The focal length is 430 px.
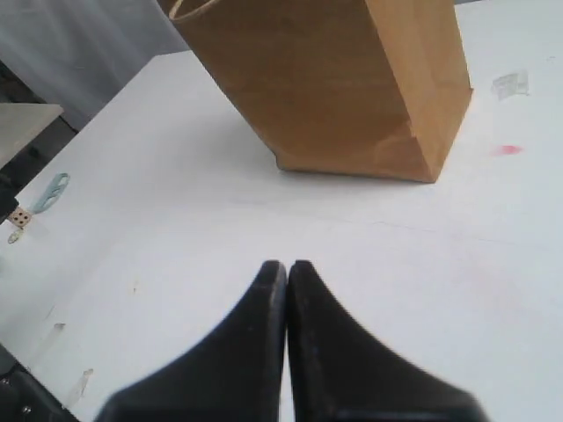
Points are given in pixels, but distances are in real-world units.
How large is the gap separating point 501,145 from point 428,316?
0.196m

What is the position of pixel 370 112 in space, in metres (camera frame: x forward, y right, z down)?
(0.396, 0.082, -0.074)

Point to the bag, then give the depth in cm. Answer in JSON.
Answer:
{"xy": [343, 79], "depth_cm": 38.0}

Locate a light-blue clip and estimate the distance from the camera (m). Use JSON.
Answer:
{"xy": [52, 194], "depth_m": 0.855}

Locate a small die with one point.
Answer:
(19, 217)

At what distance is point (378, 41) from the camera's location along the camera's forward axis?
33.4 cm

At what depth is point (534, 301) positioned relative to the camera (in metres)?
0.328

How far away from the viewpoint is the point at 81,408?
1.513 ft

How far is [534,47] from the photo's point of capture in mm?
506

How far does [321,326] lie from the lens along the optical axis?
0.274 ft

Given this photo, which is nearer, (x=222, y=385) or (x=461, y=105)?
(x=222, y=385)

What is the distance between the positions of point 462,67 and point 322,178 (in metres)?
0.195

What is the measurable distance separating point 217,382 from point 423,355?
0.319 metres

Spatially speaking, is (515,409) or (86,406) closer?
(515,409)

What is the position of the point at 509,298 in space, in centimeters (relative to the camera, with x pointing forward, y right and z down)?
(33.8, 17.7, 8.2)

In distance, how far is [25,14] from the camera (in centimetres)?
178.6

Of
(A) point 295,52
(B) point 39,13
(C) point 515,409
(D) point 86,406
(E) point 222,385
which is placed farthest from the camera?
(B) point 39,13

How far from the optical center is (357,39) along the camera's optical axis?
1.111 feet

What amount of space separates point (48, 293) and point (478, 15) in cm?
71.9

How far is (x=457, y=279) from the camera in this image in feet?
1.203
